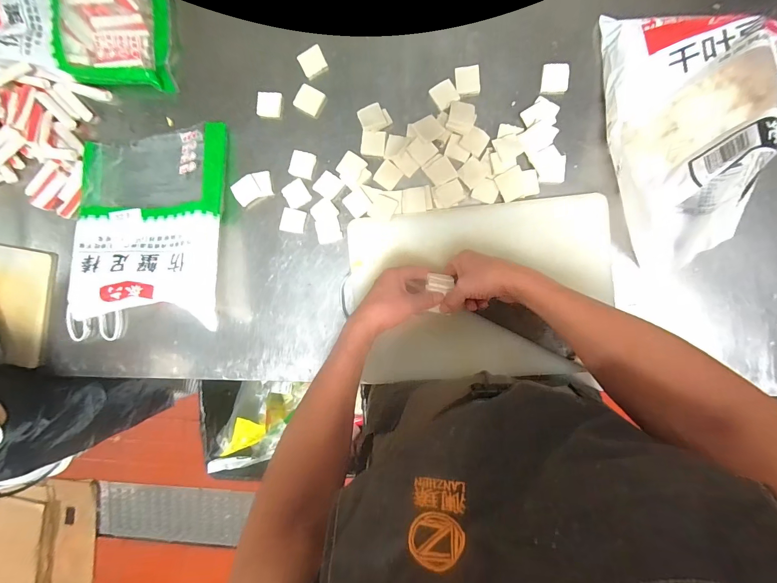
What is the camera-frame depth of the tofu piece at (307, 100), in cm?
64.3
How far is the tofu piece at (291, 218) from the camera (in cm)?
65.1
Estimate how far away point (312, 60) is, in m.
0.63
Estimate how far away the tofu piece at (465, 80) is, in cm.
60.7
